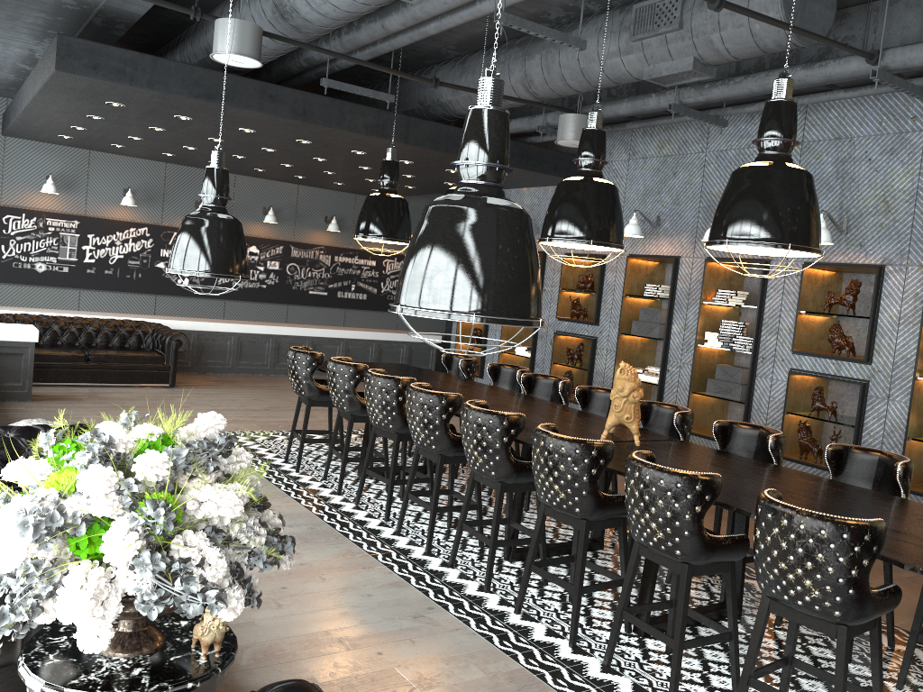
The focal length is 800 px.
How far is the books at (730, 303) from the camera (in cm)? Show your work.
Opposite edges: (715, 302), (744, 304)
Physical size ~ 29.8 cm
Size in the image = sqrt((744 - 715)**2 + (304 - 302)**2) = 29 px
Depth = focal length * physical size / size in the image = 800 * 29.8 / 29 = 822.1 cm
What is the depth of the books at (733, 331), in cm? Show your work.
Opposite edges: (719, 332), (745, 330)
Physical size ~ 25.6 cm
Size in the image = sqrt((745 - 719)**2 + (332 - 330)**2) = 26 px
Depth = focal length * physical size / size in the image = 800 * 25.6 / 26 = 787.7 cm
